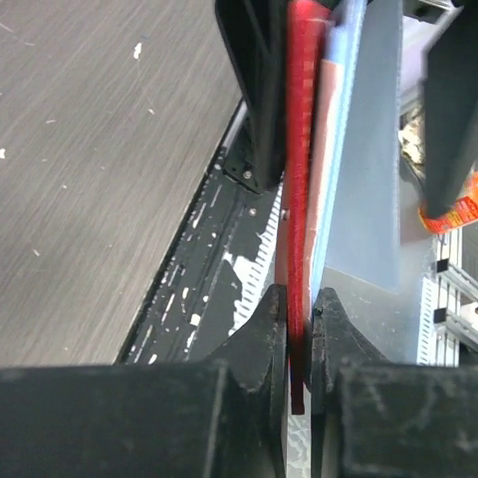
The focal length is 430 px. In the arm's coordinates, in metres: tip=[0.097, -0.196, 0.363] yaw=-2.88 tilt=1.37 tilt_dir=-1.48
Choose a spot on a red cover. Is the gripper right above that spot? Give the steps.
Red cover: pixel (300, 54)
Going straight down, the gripper lands at: (58, 384)
Offset right in the image ≈ -0.041 m (measured parallel to the ground, though from here the point appears right of the landing spot)
Offset up in the image ≈ 0.041 m
Image right, in the arm's axes = (cos(yaw), sin(yaw)) = (cos(-2.88), sin(-2.88)) = (-0.966, -0.259)
Image up, in the arm's axes = (-sin(yaw), cos(yaw)) = (0.259, -0.966)
Move = offset right × image right + offset up × image up = -0.041 × (-0.966, -0.259) + 0.041 × (0.259, -0.966) = (0.050, -0.029) m
Target = tip + move = (0.097, -0.196) + (0.050, -0.029) = (0.147, -0.225) m
Length of the move = √(0.050² + (-0.029)²) = 0.058 m
Lined up (within 0.02 m)? 0.058 ≥ 0.02, so no
